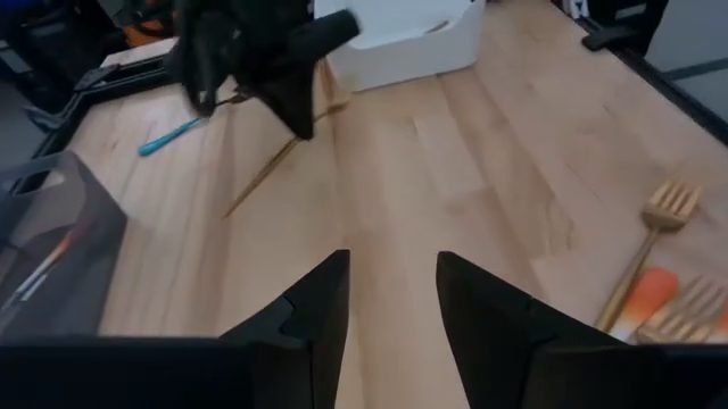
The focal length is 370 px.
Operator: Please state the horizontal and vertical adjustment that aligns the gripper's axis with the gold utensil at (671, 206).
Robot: right 226 mm / down 40 mm
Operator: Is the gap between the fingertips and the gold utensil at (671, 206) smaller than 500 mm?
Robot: yes
